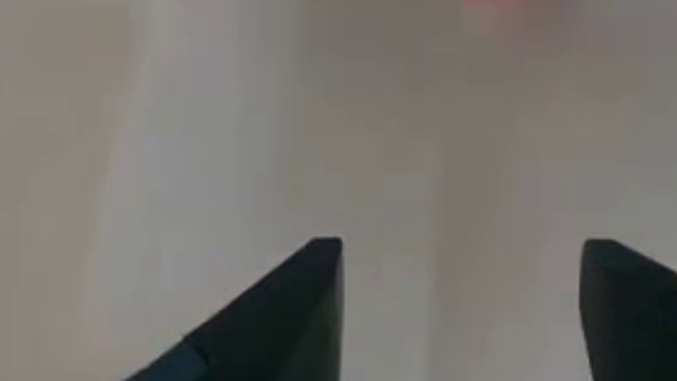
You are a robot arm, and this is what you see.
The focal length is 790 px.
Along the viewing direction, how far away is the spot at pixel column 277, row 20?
243 mm, roughly.
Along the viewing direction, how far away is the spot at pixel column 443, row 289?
217 mm, roughly.
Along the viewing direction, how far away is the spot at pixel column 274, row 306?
83 mm, roughly.
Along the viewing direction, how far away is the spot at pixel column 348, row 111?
234 mm, roughly.
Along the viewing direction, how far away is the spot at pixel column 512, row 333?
214 mm, roughly.
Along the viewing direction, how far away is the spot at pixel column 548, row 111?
238 mm, roughly.
